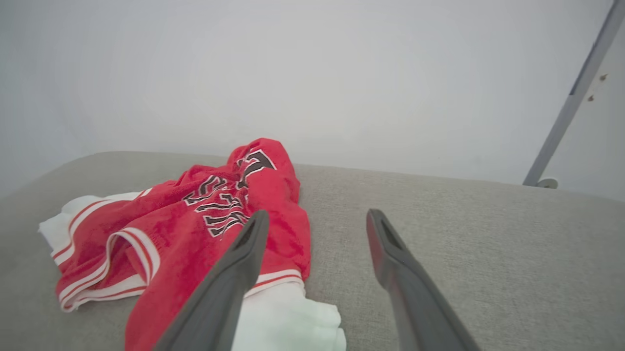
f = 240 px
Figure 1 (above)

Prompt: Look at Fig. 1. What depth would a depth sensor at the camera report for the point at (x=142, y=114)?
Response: 63.4 cm

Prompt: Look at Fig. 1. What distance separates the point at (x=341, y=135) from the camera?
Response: 54.1 cm

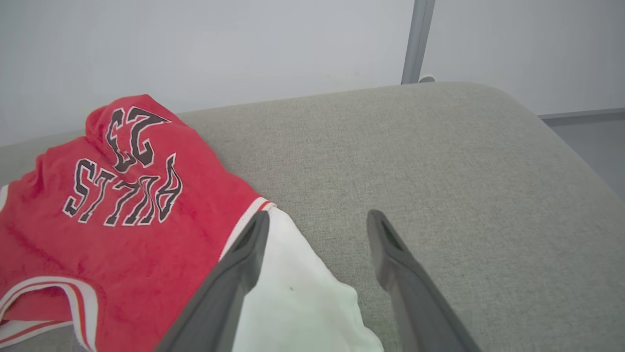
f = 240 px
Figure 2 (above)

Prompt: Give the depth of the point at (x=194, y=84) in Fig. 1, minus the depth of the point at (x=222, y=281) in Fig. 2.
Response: 47.5 cm

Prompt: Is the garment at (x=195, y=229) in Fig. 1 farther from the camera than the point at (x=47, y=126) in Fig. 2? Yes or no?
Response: no

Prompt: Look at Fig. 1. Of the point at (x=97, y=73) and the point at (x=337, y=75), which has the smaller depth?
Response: the point at (x=337, y=75)

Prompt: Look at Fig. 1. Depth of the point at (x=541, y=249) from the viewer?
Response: 25.0 cm

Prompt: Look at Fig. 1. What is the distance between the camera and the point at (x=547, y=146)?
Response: 47.5 cm

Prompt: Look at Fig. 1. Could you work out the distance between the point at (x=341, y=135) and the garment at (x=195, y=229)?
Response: 37.4 cm

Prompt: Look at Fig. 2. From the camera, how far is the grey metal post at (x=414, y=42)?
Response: 52.9 cm

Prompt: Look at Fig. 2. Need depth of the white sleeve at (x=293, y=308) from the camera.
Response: 17.7 cm

